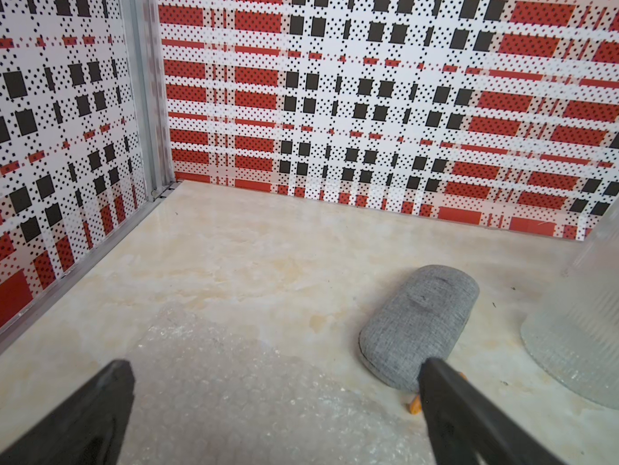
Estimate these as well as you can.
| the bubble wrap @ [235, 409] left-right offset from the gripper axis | left by 3 cm |
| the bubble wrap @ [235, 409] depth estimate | 21 cm |
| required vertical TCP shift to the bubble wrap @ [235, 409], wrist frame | down by 13 cm |
